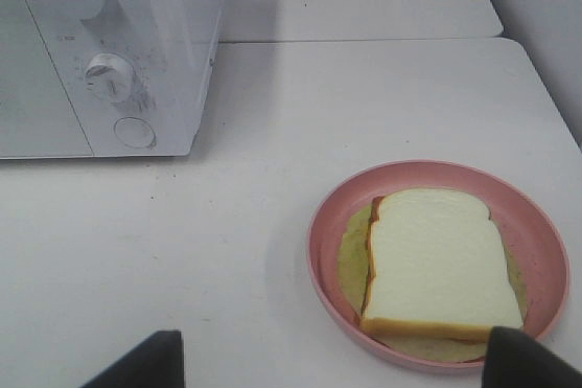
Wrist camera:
1. What lateral offset separates the sandwich at pixel x=445, y=268 from the gripper's fingertips (inches)?
3.4 right
2. The pink plate at pixel x=539, y=225: still ahead of the fingertips after they advance 20 inches in the direction they face?
No
3. How far ahead along the tool axis is the sandwich at pixel x=445, y=268 from the TCP (inches)? Digits only.
9.6
4. Should the hand be moved left or right to match up with the pink plate at pixel x=539, y=225?
right
